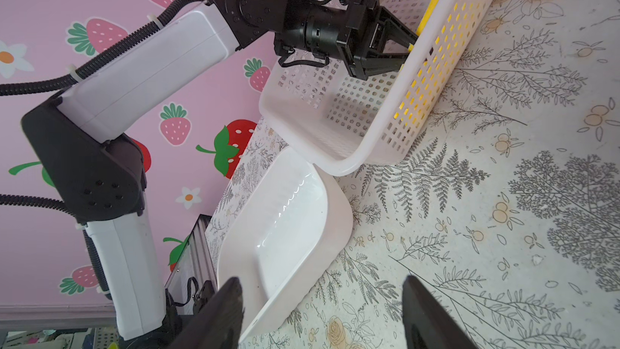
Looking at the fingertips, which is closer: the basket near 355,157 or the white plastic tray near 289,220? basket
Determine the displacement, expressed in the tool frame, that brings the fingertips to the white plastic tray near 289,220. left: 5.1 cm, down: 20.4 cm and forward: 26.7 cm
